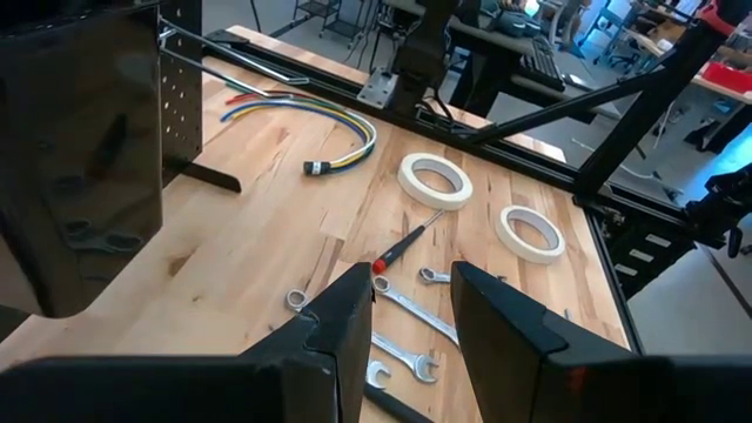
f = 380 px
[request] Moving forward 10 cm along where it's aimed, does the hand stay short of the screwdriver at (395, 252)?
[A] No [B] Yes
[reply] [B]
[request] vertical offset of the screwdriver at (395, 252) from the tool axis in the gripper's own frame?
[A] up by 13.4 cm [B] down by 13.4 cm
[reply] [B]
